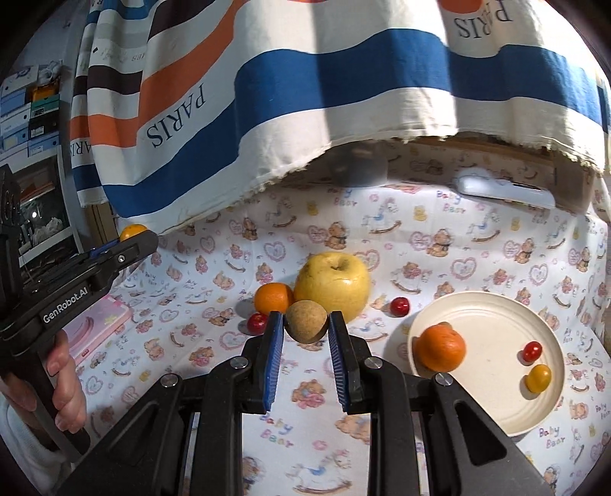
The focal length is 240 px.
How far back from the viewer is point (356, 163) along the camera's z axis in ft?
0.860

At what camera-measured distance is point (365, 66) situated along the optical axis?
0.164 metres

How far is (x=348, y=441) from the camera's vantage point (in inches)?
5.53

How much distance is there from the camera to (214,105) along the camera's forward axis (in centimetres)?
21.9

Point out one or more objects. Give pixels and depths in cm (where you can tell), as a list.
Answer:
- small red fruit (532, 351)
- cream plate (497, 317): 21.3 cm
- large yellow apple (332, 284): 23.8 cm
- small orange (273, 298): 26.8 cm
- bear-print tablecloth (477, 260): 23.8 cm
- small round brown fruit (306, 321): 11.4 cm

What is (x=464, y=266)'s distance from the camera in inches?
9.78

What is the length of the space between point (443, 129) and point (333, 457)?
0.291 metres

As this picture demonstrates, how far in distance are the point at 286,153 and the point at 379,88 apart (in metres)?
0.110

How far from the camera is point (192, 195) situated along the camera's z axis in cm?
27.7

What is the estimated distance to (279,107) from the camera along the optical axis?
0.159 m

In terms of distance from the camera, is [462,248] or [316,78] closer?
[316,78]

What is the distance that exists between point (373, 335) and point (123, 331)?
37.3 centimetres

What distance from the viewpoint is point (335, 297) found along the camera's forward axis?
0.237 metres

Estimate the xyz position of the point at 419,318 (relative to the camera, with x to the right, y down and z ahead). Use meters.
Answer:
(0.121, 0.065, 0.222)

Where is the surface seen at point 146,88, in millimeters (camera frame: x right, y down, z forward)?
(-230, -244, 211)

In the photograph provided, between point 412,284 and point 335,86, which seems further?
point 412,284

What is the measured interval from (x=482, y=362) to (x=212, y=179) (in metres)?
0.365

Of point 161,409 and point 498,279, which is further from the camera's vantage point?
point 498,279
